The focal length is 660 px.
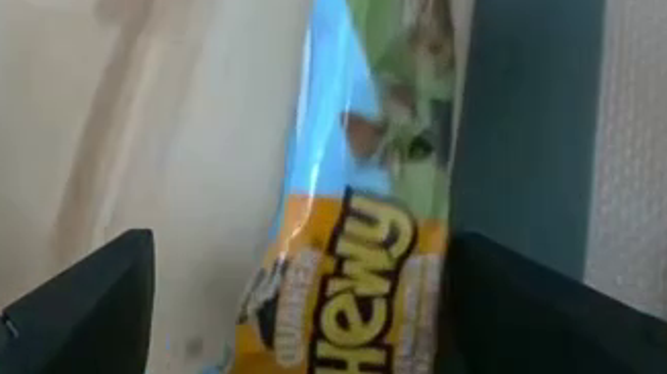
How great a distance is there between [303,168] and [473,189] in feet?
0.130

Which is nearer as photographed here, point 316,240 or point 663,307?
point 316,240

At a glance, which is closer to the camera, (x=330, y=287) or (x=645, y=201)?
(x=330, y=287)

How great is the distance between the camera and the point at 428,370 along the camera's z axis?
0.101 meters

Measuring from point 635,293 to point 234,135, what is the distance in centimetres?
7.6

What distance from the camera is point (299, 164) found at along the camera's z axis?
100 mm

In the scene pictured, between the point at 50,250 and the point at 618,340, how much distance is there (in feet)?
0.295

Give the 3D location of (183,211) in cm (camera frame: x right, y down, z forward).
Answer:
(-2.8, 0.4, 11.9)

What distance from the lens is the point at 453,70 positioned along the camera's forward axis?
11.5 centimetres

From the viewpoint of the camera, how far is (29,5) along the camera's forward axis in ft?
0.404

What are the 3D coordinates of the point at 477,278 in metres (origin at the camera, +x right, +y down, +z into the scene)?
(0.020, 0.013, 0.098)

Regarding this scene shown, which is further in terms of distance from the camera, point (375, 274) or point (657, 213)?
point (657, 213)

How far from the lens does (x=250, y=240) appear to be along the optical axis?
0.119 meters

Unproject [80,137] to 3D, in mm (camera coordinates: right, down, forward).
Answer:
(-48, -9, 119)

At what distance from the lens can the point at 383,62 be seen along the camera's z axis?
0.333ft

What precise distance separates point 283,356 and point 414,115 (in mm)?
41

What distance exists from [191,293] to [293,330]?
0.091 ft

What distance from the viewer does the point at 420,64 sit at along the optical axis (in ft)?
0.347

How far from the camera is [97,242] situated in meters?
0.116

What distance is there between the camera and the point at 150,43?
124 mm

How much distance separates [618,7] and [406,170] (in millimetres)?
65
